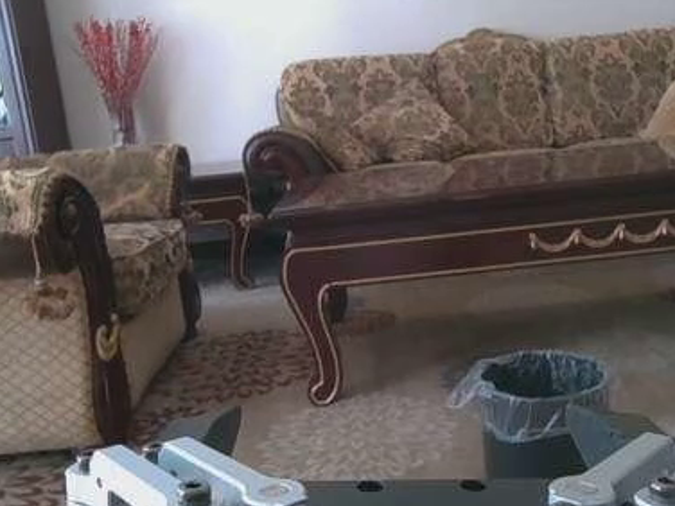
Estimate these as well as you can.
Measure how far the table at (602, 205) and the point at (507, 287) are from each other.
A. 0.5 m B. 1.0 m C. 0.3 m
B. 1.0 m
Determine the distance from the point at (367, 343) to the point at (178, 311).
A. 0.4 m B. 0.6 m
B. 0.6 m
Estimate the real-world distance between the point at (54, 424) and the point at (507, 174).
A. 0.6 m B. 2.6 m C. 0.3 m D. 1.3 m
D. 1.3 m
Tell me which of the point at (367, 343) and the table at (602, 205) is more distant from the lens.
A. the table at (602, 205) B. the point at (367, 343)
B. the point at (367, 343)
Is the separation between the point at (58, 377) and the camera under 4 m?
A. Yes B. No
A. Yes
